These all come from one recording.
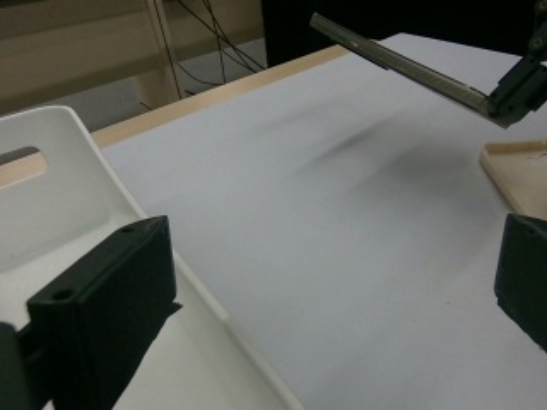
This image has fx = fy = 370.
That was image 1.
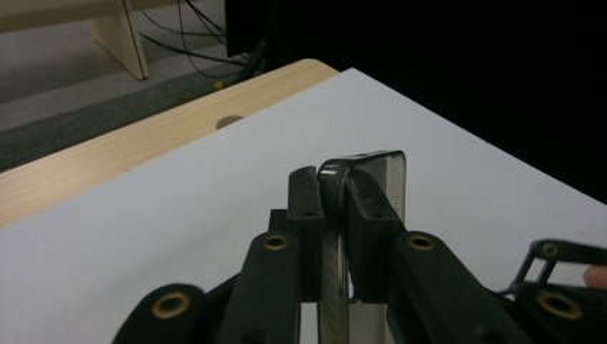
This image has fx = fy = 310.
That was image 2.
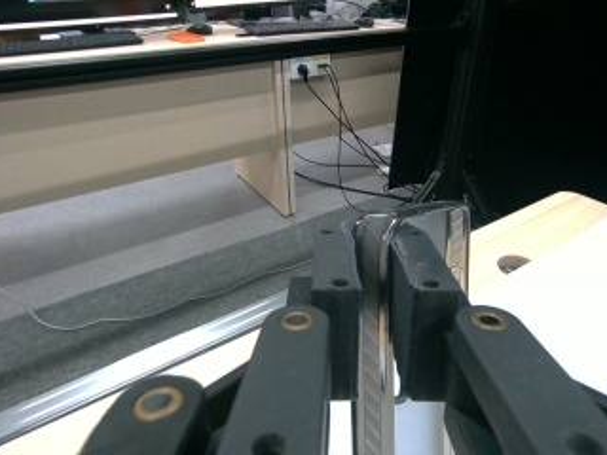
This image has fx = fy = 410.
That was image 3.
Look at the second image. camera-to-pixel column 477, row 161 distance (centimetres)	41.4
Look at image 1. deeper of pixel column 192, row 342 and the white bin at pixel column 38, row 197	white bin at pixel column 38, row 197
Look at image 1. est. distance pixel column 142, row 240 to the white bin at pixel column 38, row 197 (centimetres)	23.6
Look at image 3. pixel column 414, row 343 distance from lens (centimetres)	7.5
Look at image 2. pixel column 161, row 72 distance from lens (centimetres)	165.8
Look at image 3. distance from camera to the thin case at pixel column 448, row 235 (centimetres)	11.7
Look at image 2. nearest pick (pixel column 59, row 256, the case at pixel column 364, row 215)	case at pixel column 364, row 215
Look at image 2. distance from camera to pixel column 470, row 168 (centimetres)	40.3
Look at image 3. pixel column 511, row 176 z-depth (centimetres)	133.1
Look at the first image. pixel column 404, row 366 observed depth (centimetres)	19.0
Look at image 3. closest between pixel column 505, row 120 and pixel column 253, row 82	pixel column 505, row 120
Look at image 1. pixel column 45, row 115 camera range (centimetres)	25.7
